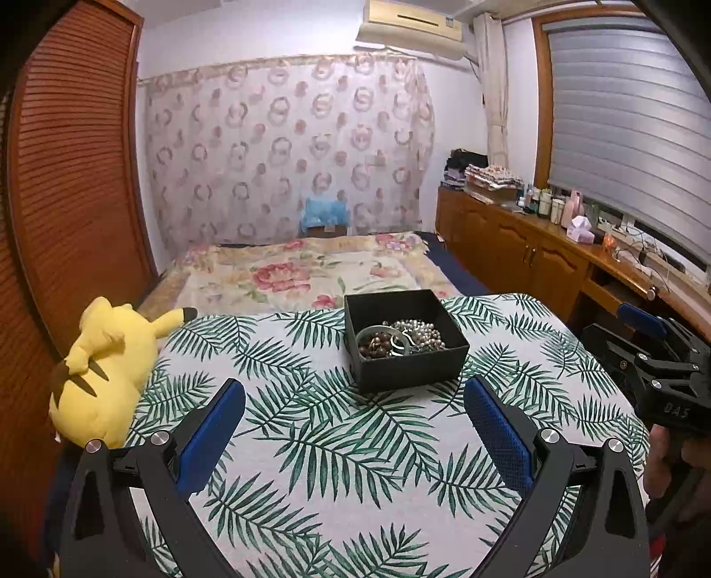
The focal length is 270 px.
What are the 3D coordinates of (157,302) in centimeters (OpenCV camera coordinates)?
(-76.2, -0.3, 85.7)

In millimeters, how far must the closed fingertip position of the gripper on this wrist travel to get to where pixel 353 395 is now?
185

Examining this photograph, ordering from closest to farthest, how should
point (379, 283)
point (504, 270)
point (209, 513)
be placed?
point (209, 513), point (379, 283), point (504, 270)

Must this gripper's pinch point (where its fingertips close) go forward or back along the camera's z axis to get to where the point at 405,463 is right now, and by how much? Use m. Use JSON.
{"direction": "forward", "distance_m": 0.099}

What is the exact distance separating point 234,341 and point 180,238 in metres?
2.068

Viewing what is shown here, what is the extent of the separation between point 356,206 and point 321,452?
2.095m

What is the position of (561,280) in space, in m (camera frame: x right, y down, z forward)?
(1.040, -0.112, 1.090)

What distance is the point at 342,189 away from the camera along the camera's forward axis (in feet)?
6.694

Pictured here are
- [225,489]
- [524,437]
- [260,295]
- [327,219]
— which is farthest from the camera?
[327,219]

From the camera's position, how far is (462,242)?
1967 millimetres

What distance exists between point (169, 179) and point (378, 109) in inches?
67.85

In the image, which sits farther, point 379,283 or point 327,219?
point 327,219

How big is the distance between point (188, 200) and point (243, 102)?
0.871 m

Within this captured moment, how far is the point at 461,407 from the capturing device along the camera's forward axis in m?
0.283

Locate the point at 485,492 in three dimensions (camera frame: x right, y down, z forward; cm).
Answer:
(12.3, 18.0, 19.2)

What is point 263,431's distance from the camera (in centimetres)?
25.5

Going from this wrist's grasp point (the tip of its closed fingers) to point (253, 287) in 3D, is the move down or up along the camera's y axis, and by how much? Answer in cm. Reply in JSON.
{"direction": "up", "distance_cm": 9.7}

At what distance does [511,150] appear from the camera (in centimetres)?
167.3

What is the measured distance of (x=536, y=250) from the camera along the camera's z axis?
1.252m

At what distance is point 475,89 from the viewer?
1.688m

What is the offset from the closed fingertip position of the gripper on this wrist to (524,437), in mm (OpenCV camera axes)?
(52, 7, -65)

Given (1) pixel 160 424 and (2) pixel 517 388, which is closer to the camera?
(1) pixel 160 424

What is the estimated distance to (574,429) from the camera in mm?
230

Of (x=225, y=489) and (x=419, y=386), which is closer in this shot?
(x=225, y=489)

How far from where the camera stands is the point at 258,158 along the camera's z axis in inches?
68.85

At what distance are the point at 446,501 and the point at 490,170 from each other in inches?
80.45

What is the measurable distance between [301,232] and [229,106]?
3.903 feet
